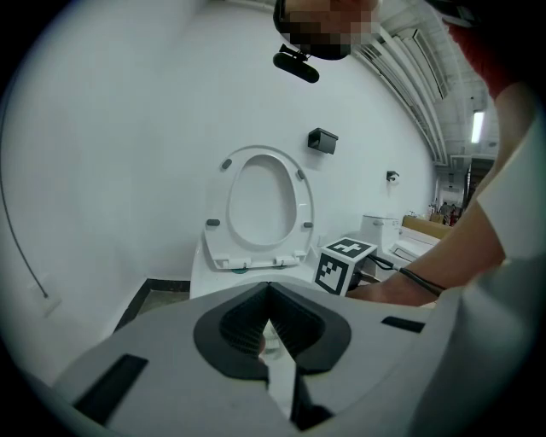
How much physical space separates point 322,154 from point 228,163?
2.333 ft

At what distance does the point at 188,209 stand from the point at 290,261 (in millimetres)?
589

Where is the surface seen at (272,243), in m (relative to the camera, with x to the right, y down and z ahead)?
(0.004, 0.078, 0.408)

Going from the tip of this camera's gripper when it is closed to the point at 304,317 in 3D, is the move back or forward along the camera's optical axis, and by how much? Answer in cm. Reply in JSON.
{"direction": "back", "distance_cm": 4.4}

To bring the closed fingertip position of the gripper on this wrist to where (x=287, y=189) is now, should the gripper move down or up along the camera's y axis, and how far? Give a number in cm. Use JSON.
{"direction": "up", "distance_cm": 15.8}

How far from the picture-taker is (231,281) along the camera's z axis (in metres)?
0.345

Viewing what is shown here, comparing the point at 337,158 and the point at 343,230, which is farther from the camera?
the point at 343,230

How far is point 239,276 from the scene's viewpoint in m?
0.372

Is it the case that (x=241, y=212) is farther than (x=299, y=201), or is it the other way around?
(x=299, y=201)

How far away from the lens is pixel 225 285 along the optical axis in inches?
12.65

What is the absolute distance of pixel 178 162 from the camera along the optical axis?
1.850 ft

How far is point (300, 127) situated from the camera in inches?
28.40

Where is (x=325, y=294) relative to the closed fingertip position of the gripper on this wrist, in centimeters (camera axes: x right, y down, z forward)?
(3.1, 0.2, -2.8)

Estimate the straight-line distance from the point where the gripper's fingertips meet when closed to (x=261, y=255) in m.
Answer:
0.312

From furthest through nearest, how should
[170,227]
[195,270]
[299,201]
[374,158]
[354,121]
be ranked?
[374,158]
[354,121]
[170,227]
[299,201]
[195,270]

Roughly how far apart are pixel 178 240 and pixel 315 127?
1.126 m

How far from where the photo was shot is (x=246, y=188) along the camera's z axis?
0.414 m

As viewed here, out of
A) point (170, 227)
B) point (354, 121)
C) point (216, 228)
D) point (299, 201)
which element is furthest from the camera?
point (354, 121)

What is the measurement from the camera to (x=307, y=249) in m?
0.450

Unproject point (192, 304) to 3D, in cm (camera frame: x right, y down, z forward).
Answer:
(-5.1, 5.5, 6.6)

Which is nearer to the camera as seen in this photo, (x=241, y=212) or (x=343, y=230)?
(x=241, y=212)

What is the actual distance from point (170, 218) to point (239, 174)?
0.530m

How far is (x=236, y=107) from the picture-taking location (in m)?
0.584

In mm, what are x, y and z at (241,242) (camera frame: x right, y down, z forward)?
(-93, 72, 384)

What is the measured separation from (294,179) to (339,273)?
36.1 centimetres

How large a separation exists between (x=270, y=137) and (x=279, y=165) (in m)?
0.387

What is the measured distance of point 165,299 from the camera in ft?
1.987
